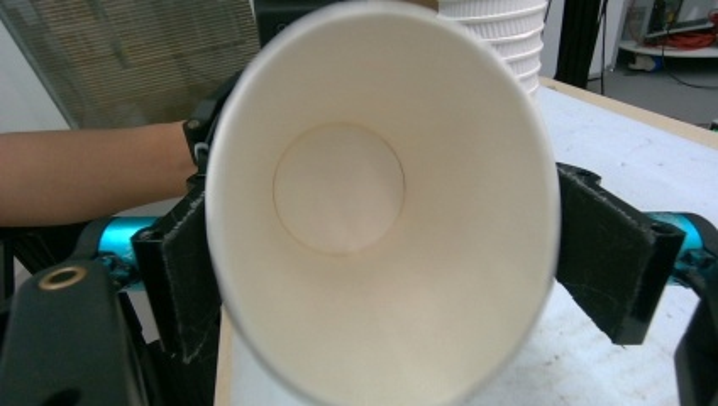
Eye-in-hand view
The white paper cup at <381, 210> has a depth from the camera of 4.4 inches.
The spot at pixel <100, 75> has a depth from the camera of 83.5 inches.
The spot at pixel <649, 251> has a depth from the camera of 2.5 inches.
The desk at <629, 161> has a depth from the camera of 15.4 inches.
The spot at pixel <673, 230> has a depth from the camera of 2.5 inches.
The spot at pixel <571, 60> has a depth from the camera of 49.6 inches.
